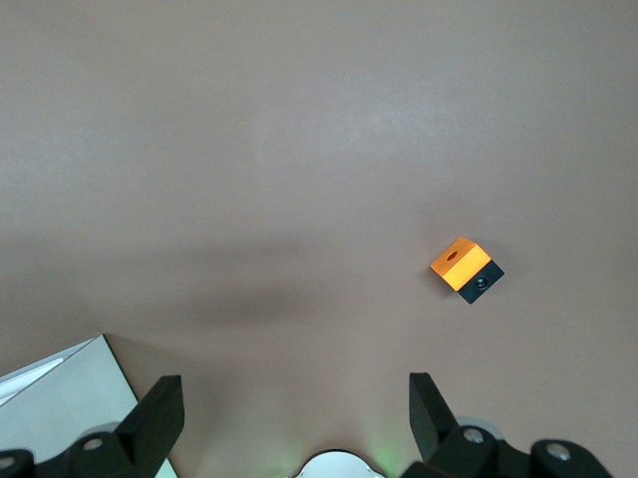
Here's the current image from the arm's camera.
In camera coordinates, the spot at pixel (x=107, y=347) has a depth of 68.3 cm.
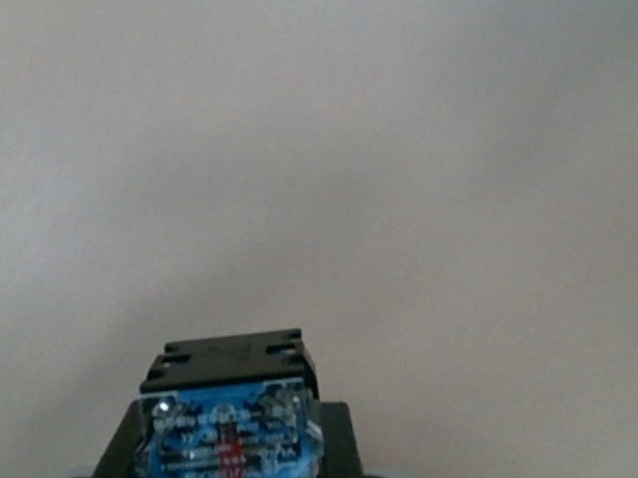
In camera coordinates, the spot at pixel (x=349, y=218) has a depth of 34.8 cm.
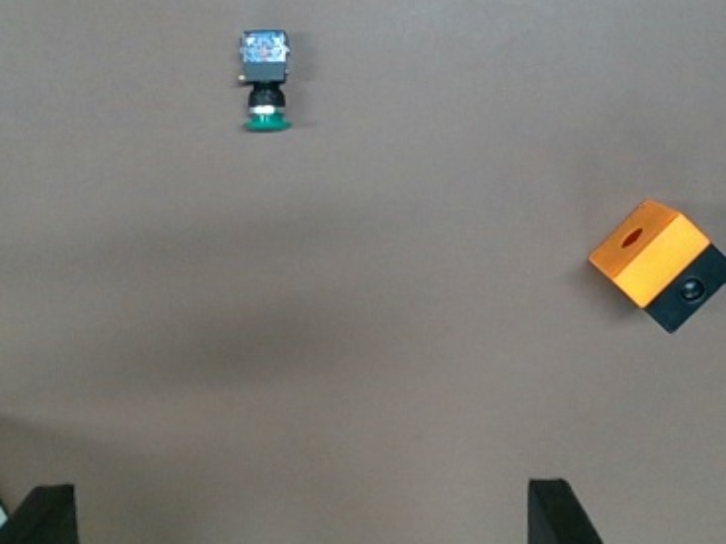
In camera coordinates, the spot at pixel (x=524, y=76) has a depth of 62.2 cm.
